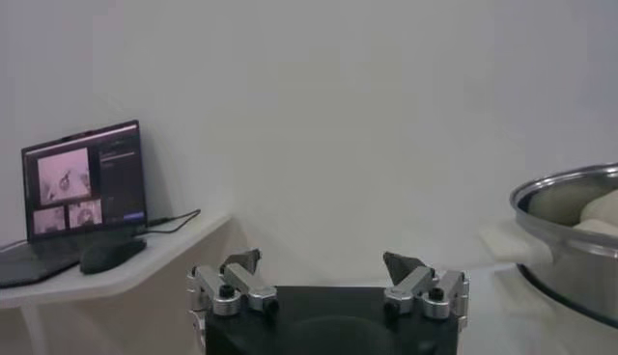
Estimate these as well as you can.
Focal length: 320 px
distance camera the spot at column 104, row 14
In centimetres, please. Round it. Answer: around 74 centimetres
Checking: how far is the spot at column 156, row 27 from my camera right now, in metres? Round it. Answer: around 0.72 metres
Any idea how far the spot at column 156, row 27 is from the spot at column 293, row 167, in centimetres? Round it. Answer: around 45 centimetres
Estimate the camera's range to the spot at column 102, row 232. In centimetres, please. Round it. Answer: around 73 centimetres
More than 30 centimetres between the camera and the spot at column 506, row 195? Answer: yep
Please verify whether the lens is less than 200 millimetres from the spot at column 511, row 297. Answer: nope
